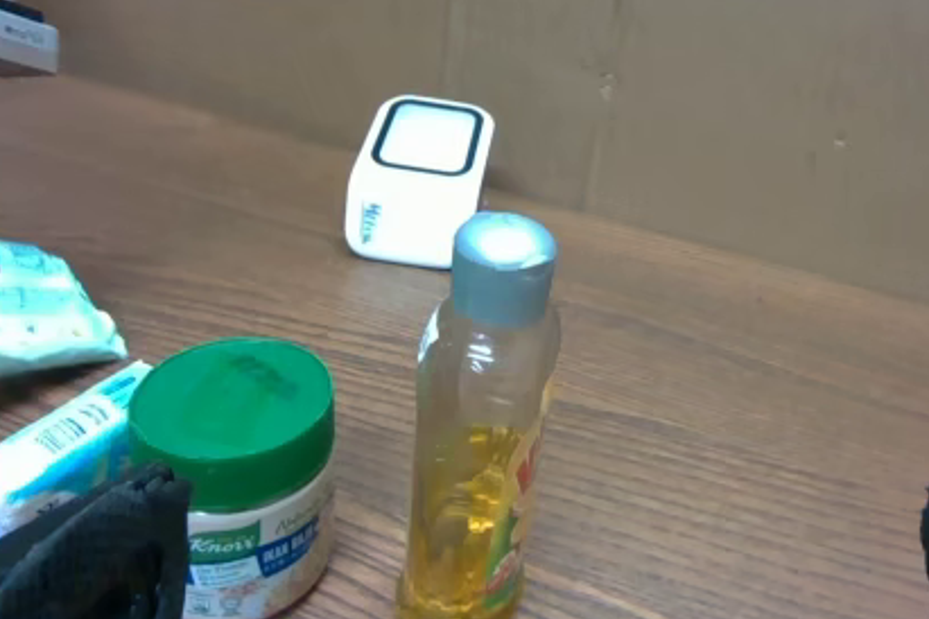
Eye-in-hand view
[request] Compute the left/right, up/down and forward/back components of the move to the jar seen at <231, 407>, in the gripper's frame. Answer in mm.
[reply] 117mm to the left / 85mm down / 127mm forward
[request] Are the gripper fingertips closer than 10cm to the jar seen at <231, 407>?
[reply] No
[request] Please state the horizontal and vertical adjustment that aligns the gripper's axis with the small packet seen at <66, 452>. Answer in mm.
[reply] 182mm to the left / 108mm down
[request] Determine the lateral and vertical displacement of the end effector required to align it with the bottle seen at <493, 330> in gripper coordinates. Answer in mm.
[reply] 24mm to the left / 45mm down
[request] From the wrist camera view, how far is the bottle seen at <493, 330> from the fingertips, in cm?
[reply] 12.4cm
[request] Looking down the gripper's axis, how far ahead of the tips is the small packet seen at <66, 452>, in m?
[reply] 0.130m
